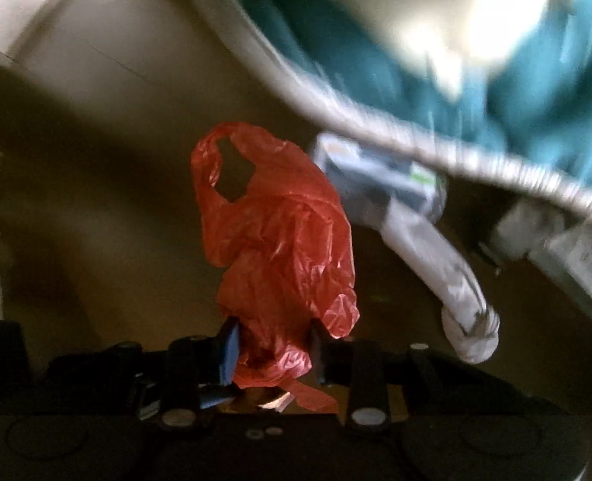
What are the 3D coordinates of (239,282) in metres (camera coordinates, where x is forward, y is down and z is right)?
(0.137, 0.018, -0.024)

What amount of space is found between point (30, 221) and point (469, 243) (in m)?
0.753

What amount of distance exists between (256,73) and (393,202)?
262mm

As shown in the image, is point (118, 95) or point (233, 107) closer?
point (233, 107)

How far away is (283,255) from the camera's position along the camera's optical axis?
14.1cm

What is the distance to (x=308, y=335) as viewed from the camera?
136 millimetres

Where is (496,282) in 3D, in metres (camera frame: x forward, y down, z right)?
(0.251, 0.037, 0.183)

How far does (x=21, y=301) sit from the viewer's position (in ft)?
1.574

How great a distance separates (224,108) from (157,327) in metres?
0.288

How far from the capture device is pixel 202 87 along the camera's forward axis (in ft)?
1.330

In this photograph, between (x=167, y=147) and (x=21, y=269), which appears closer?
(x=167, y=147)

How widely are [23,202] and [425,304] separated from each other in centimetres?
79.2

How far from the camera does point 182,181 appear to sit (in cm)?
38.1

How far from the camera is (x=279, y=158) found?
16.5 centimetres

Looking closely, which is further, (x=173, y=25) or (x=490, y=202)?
(x=173, y=25)

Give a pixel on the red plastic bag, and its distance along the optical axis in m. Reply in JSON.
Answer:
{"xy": [277, 237], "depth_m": 0.142}

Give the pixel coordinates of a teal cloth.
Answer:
(368, 33)

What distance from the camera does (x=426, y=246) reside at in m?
0.239

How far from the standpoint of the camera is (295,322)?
13.6 cm
